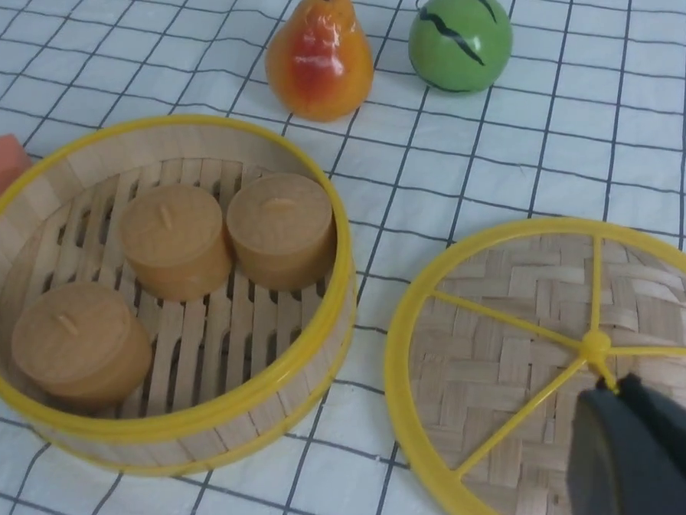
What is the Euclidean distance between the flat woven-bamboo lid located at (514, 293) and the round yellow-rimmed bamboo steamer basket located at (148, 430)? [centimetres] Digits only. 22.1
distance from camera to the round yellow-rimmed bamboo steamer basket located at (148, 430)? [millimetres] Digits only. 343
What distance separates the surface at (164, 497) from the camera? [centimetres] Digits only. 38.6
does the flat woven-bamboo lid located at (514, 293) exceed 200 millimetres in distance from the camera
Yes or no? yes
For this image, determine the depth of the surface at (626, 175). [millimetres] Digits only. 498
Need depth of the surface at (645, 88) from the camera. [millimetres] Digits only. 548
